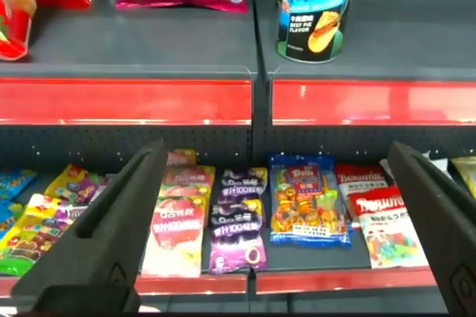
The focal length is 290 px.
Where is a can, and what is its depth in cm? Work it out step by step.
Position in the image: (312, 22)
Endpoints: (278, 28), (342, 32)
Span in pixels = √((342 − 278)² + (32 − 28)²) = 64 px
True span ≈ 5.8 cm
Depth = focal length × true span ÷ span in pixels = 290 × 5.8 ÷ 64 = 26.3 cm
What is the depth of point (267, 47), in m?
0.297
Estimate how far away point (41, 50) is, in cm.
27.6
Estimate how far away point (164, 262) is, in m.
0.545
